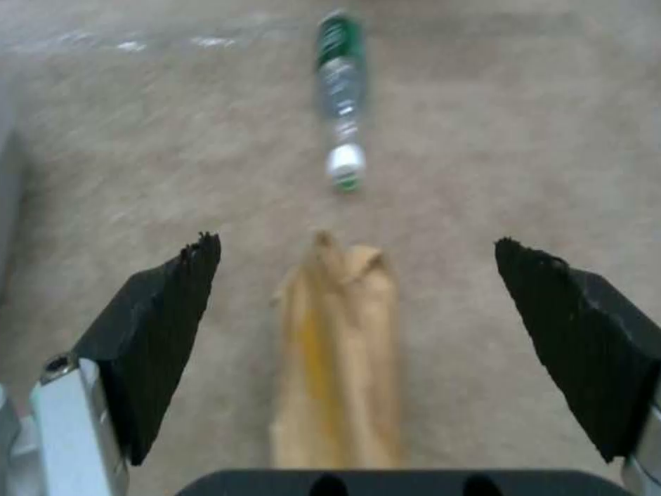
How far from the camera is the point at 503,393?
281 mm

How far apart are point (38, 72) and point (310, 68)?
1.041 ft

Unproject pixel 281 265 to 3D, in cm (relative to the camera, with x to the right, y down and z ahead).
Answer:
(-4.5, 1.2, 31.4)

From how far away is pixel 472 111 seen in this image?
42.7 centimetres

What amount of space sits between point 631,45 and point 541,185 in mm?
322

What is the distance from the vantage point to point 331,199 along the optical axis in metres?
0.350

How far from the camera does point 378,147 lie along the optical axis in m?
0.387

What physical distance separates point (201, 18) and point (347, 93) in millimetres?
252

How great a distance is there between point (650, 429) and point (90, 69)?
0.524 m

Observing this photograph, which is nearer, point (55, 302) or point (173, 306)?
point (173, 306)

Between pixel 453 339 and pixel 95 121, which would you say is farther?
pixel 95 121

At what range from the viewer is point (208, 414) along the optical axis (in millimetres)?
257

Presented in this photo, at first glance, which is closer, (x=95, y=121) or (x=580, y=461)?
(x=580, y=461)

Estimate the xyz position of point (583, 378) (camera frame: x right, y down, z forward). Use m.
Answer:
(0.065, 0.025, 0.087)

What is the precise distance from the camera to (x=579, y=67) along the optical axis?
1.605 ft

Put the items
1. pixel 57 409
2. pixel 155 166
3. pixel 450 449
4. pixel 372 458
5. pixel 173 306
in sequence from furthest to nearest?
pixel 155 166
pixel 450 449
pixel 372 458
pixel 173 306
pixel 57 409

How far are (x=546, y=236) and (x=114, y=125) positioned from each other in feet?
1.538

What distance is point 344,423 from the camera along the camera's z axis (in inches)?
8.72

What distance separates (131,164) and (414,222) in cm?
29.2

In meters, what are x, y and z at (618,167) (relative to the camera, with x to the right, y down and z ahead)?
(0.347, -0.073, 0.407)

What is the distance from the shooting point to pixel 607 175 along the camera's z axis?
400 mm

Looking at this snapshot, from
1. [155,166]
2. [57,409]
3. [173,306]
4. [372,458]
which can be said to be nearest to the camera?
[57,409]

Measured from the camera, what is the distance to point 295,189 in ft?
1.156
